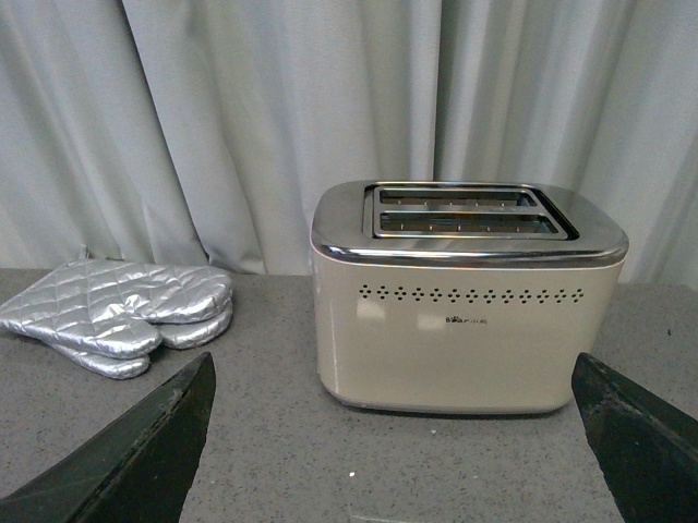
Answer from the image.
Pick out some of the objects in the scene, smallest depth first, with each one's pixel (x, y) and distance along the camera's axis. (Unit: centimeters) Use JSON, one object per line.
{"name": "cream toaster", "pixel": [430, 296], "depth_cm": 32.8}
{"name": "silver oven mitt", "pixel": [106, 316], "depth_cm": 48.7}
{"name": "white curtain", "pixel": [197, 132], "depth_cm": 50.4}

